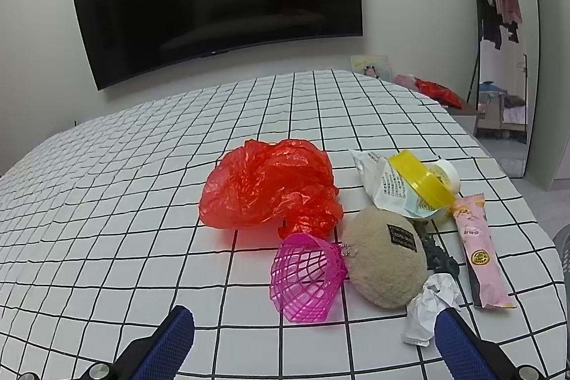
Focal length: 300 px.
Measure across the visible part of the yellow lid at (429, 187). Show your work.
Real size: about 6.4 cm
Opposite edges: (396, 154), (448, 206)
Apparent size = sqrt((448 - 396)^2 + (206 - 154)^2) = 74 px
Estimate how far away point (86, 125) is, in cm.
65.6
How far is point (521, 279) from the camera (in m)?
0.209
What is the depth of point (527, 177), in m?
1.487
